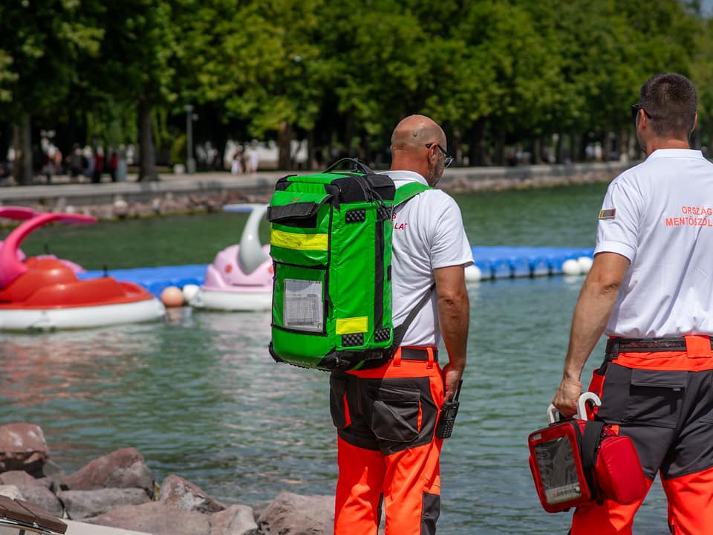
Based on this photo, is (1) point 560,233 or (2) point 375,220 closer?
(2) point 375,220

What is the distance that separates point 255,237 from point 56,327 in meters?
3.52

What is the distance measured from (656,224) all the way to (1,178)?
52786 millimetres

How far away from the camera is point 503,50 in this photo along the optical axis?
72.3 meters

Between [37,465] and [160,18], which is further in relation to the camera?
[160,18]

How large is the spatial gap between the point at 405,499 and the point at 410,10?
67209 millimetres

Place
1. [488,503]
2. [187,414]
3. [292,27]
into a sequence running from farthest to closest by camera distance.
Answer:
[292,27] > [187,414] > [488,503]

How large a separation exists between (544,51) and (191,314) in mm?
60518

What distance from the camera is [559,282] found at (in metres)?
24.4

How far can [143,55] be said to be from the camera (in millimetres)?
47812

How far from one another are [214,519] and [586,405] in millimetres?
3698

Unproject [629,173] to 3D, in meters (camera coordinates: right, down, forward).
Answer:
(1.04, -0.36, 4.87)

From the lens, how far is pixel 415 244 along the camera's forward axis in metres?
5.21

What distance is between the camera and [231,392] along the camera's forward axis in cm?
1380

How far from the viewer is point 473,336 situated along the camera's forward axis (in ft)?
58.0

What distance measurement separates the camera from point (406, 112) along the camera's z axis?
70.0 metres

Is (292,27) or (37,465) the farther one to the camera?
(292,27)

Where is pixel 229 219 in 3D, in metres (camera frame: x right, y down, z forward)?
(-4.46, -1.68, 45.14)

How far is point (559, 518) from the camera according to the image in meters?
8.94

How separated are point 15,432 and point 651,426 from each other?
5.84 meters

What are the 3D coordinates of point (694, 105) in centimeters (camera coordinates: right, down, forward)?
(130, -62, 489)

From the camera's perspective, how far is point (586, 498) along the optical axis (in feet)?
15.6

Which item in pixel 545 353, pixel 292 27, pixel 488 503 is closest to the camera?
pixel 488 503
